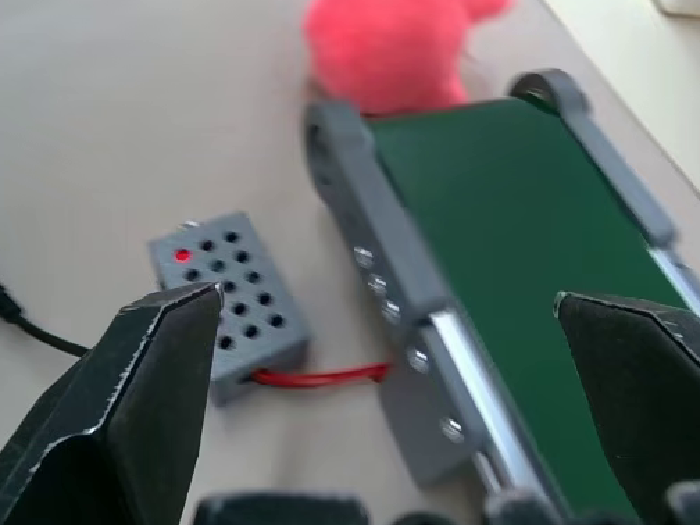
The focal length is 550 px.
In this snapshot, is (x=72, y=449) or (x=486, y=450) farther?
(x=486, y=450)

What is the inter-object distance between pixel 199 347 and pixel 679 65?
15.38 inches

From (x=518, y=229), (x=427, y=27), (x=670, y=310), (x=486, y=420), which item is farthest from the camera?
(x=427, y=27)

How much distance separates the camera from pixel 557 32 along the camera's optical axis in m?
0.357

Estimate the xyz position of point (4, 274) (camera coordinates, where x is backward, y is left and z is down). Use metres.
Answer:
(-0.215, 0.136, 0.005)

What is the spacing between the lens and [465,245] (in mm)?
181

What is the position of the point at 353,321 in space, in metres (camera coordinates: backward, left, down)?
(-0.232, -0.002, 0.025)

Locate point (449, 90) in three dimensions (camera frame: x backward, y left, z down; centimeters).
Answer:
(-28.9, -5.2, -9.0)

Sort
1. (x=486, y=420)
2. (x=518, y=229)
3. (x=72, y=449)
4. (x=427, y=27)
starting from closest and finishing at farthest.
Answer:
1. (x=72, y=449)
2. (x=486, y=420)
3. (x=518, y=229)
4. (x=427, y=27)

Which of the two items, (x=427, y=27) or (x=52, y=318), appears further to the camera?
(x=427, y=27)

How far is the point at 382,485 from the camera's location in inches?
7.77

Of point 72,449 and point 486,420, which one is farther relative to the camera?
point 486,420

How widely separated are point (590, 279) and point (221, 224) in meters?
0.135

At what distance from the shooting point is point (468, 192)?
0.194 meters

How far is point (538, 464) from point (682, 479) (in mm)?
82

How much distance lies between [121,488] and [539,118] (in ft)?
0.689

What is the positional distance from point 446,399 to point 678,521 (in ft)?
0.363

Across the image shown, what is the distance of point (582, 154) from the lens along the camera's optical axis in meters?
0.214

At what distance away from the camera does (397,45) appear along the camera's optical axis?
27.5 cm

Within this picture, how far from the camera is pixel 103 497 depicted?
60 millimetres

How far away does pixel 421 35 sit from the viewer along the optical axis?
0.274 m

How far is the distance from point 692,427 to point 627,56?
355 mm

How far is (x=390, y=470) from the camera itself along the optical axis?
200mm
